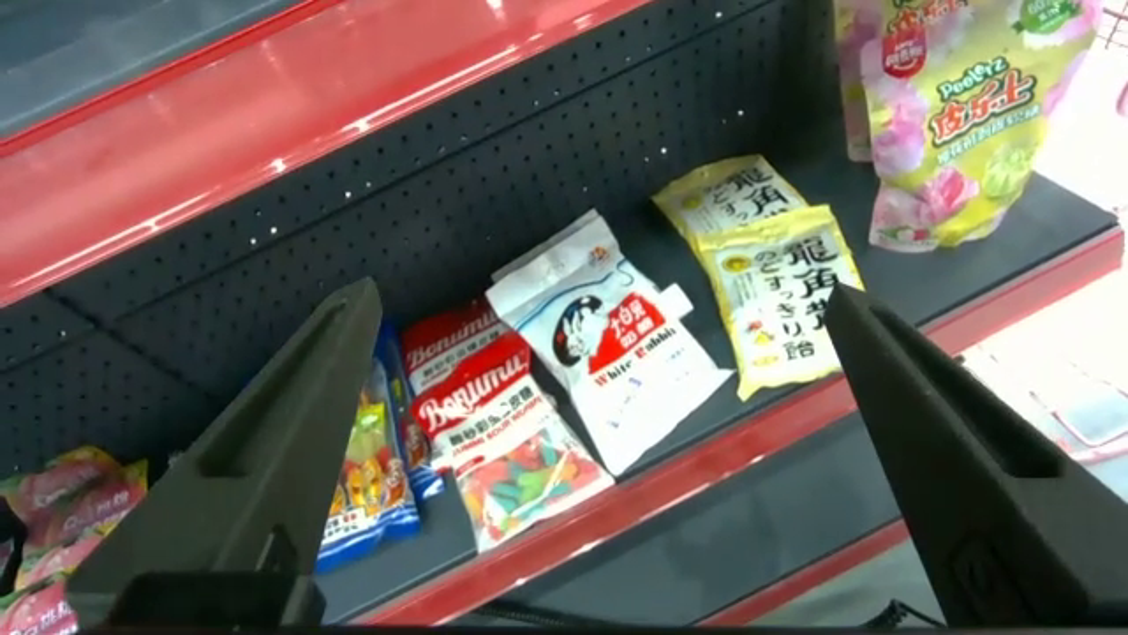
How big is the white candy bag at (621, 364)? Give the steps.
Real span ≈ 20.9 cm
Endpoints: (533, 258), (673, 425)
Span in the image = √((673 − 533)² + (425 − 258)²) = 218 px
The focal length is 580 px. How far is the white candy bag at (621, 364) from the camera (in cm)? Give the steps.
Depth = focal length × real span / span in the image = 580 × 20.9 / 218 = 55.6 cm
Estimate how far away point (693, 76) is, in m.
0.58
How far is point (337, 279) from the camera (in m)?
0.58
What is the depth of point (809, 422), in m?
0.50
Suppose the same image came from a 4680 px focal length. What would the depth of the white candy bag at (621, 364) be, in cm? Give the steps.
Depth = focal length × real span / span in the image = 4680 × 20.9 / 218 = 448.7 cm
